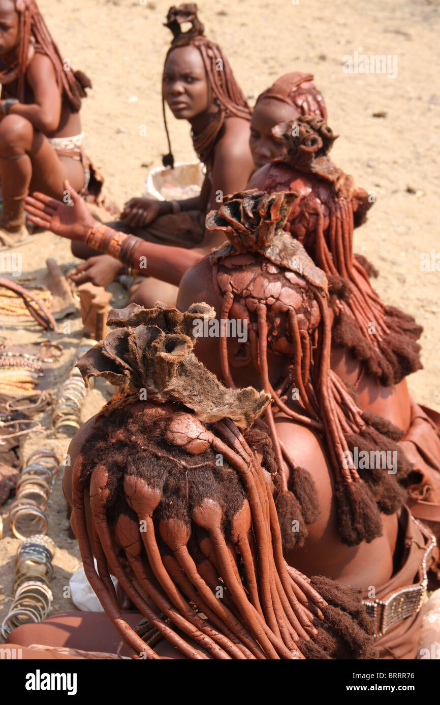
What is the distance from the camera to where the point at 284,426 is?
209cm

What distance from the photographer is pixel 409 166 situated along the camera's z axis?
761 cm

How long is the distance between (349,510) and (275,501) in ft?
0.86

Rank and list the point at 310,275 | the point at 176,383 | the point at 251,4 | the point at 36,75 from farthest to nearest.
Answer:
the point at 251,4 → the point at 36,75 → the point at 310,275 → the point at 176,383

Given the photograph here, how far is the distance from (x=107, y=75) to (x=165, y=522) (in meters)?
9.27

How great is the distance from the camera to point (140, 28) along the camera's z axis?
10766 mm

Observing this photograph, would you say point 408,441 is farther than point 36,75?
No

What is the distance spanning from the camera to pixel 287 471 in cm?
201

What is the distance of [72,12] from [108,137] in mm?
4379

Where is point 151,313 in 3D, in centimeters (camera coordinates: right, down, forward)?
(-15, -8, 147)

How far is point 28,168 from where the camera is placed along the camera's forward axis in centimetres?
561

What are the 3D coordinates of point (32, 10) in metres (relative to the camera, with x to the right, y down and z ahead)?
(-1.51, -2.76, 5.48)

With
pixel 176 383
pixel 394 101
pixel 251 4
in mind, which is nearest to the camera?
pixel 176 383

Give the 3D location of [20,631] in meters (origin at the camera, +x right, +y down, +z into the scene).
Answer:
(-0.58, 0.81, 1.96)

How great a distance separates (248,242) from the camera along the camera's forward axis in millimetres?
1919

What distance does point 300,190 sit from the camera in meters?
2.60

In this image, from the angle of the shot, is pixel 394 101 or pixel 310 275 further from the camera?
pixel 394 101

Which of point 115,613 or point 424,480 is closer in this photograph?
point 115,613

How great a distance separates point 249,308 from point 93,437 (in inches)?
25.5

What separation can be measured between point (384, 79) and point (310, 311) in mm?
8955

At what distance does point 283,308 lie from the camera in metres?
1.92

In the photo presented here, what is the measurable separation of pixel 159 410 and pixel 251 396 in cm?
22

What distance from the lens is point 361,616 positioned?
1831 millimetres
